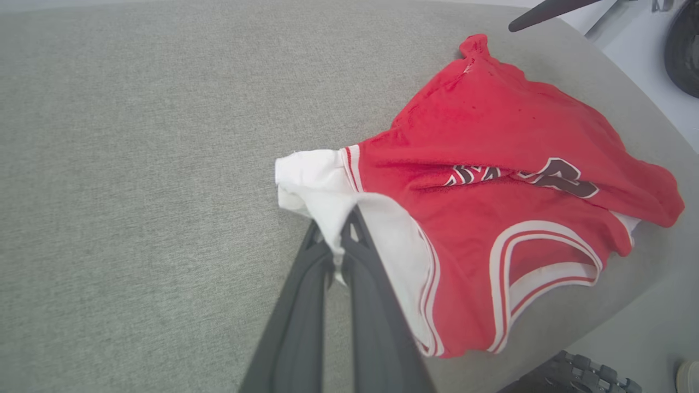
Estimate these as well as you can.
the cushion near (x=136, y=163) camera depth - 20.6 cm.
distance camera to the garment near (x=491, y=142) - 26.0 cm.
depth at the spot at (x=286, y=106) - 25.9 cm.
the spot at (x=208, y=88) camera depth - 25.4 cm.
